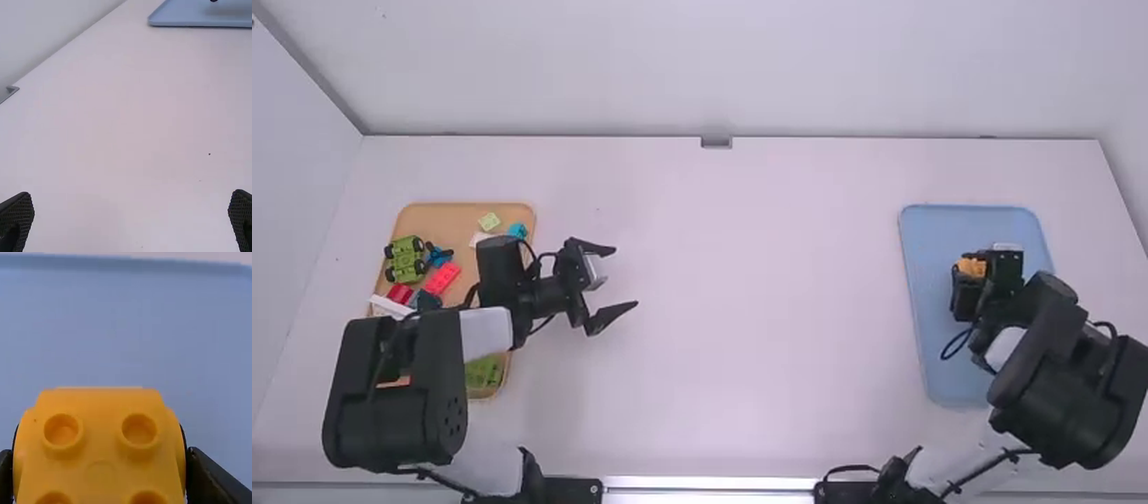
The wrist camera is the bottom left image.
(1) From the camera's point of view, which is nearer: point column 102, row 333 or the block near column 100, row 473?
Solution: The block near column 100, row 473, by the look of it.
(2) What depth would a depth sensor at the camera report for point column 55, row 366?
Solution: Close to 17 centimetres.
(3) Which lies at the greater depth: point column 82, row 431 or point column 46, row 321?
Solution: The more distant is point column 46, row 321.
